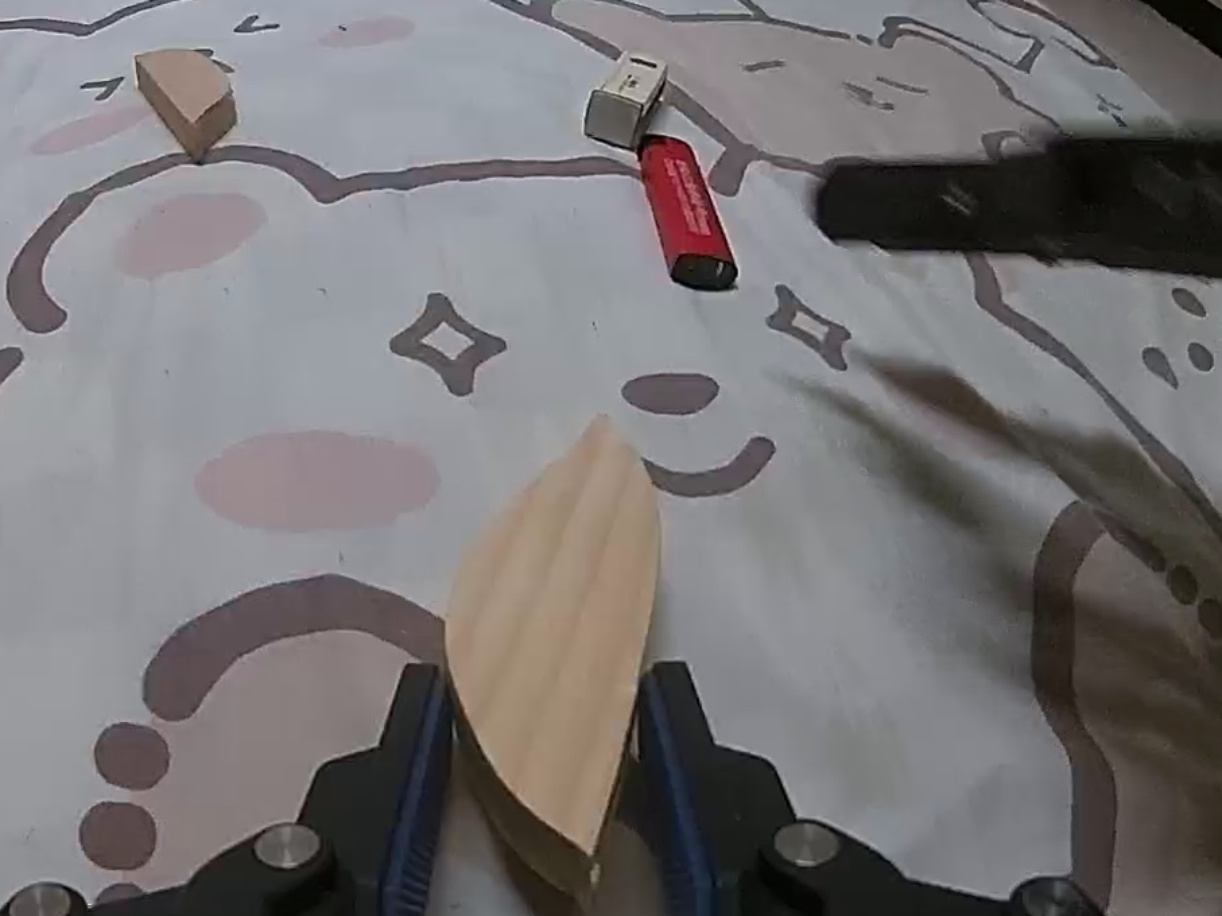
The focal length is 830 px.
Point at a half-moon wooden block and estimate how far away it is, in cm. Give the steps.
Location: (549, 610)
Endpoints: (446, 630), (640, 667)
Size in the image = √((640 − 446)² + (667 − 630)²) = 197 px
Real size ≈ 2.8 cm
Depth = focal length × real size / size in the image = 830 × 2.8 / 197 = 11.8 cm
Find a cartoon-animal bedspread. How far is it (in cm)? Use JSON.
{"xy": [47, 592], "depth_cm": 14.0}
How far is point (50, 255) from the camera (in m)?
0.21
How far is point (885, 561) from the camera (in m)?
0.17
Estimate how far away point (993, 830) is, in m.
0.13
